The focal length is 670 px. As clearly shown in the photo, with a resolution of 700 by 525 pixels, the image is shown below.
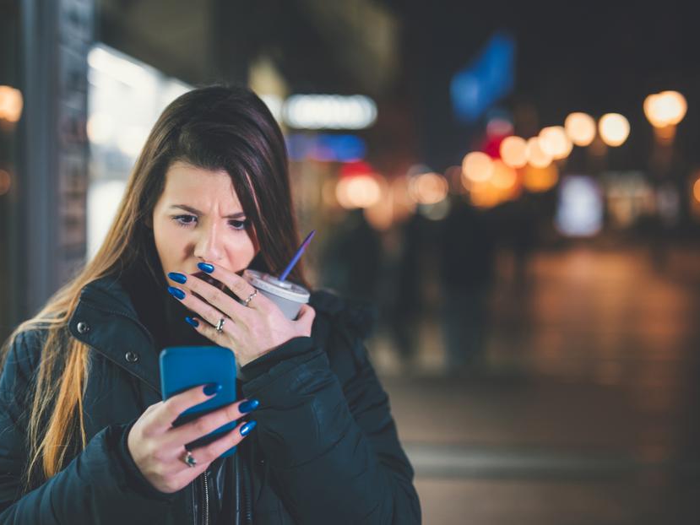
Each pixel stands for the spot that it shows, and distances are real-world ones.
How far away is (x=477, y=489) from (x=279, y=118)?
649cm

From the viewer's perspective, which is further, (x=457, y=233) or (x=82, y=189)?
(x=457, y=233)

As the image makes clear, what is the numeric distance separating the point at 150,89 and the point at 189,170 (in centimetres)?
440

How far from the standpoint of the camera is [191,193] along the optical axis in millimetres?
1453

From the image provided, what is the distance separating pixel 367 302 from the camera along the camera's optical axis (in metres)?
1.74

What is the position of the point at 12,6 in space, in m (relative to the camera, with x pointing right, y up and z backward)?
(-2.70, 2.05, -5.35)

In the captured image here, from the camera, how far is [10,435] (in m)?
1.44

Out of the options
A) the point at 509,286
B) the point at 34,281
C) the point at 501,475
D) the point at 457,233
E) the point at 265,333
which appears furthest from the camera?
the point at 509,286

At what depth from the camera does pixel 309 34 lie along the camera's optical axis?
10187mm

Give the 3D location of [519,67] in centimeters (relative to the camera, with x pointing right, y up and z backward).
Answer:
(629, 721, -2507)

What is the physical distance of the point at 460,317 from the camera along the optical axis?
819cm

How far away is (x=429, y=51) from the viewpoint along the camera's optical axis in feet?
66.3

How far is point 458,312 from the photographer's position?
26.8ft

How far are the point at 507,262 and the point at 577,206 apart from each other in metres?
10.8

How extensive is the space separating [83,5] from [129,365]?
100 inches

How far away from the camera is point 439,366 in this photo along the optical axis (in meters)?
8.53

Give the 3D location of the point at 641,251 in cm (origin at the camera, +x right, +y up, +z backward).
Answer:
(1171, 46, -2727)

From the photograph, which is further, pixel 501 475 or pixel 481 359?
pixel 481 359

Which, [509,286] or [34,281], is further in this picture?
[509,286]

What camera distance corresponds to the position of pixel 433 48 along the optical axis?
2026 cm

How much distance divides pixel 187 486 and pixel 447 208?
741cm

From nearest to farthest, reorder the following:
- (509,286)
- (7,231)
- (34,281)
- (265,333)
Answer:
(265,333)
(34,281)
(7,231)
(509,286)

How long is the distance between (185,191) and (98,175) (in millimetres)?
3778
